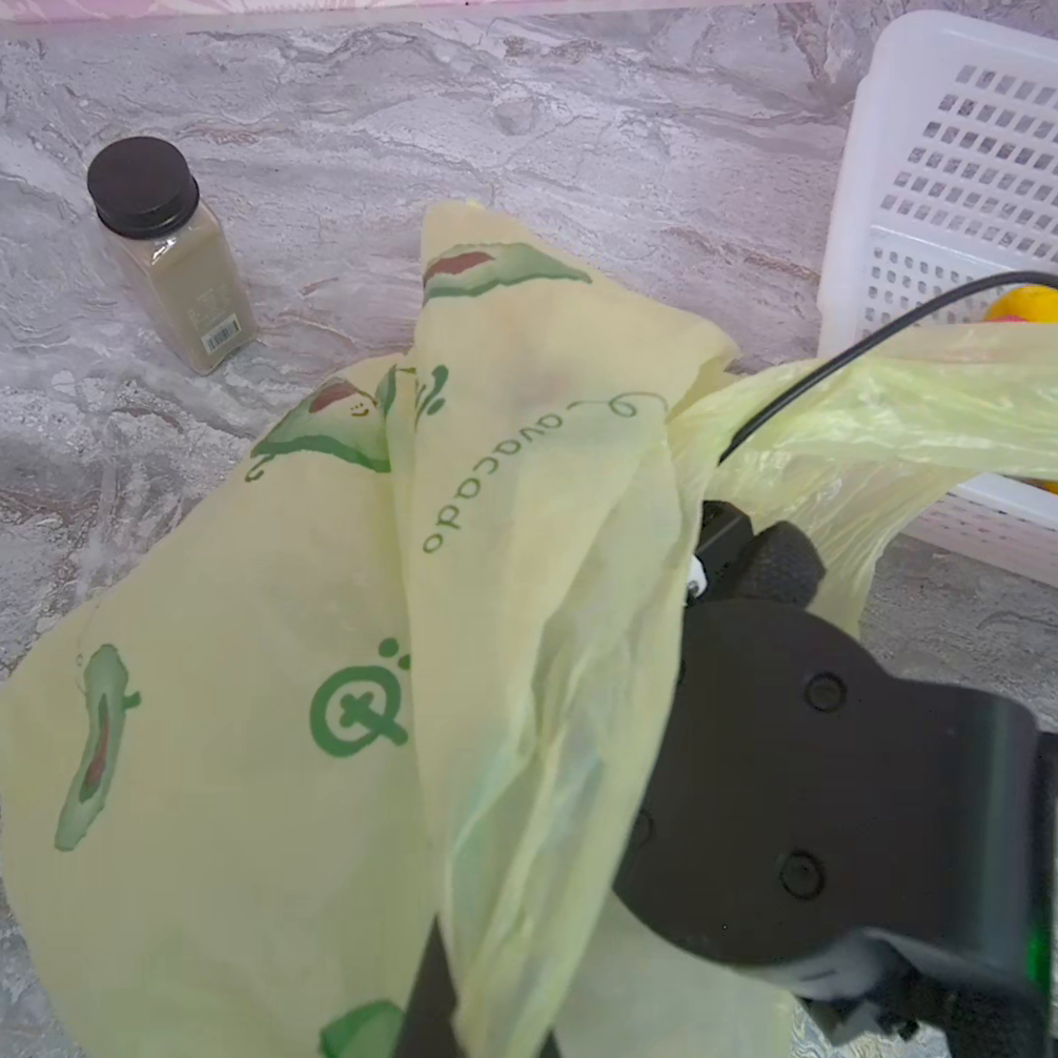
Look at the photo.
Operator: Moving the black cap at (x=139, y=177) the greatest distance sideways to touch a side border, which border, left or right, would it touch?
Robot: Right.
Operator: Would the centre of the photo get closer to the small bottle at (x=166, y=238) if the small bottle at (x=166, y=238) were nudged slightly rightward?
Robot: Yes.
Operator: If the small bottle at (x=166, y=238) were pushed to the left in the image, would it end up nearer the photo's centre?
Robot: No.
